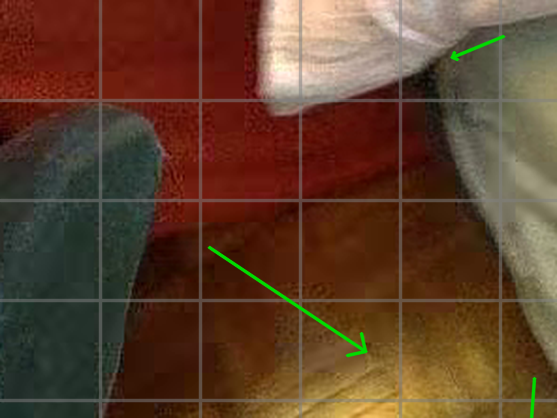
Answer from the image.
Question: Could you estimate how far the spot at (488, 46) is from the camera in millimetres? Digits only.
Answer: 256

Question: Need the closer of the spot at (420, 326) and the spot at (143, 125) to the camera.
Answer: spot at (143, 125)

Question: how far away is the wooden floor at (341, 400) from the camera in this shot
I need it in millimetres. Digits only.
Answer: 648

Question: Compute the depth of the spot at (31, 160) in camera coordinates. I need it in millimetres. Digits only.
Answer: 79

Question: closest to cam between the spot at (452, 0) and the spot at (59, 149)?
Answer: spot at (59, 149)

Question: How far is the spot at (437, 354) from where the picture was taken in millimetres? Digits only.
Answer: 631

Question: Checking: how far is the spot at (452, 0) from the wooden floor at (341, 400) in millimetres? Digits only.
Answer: 468

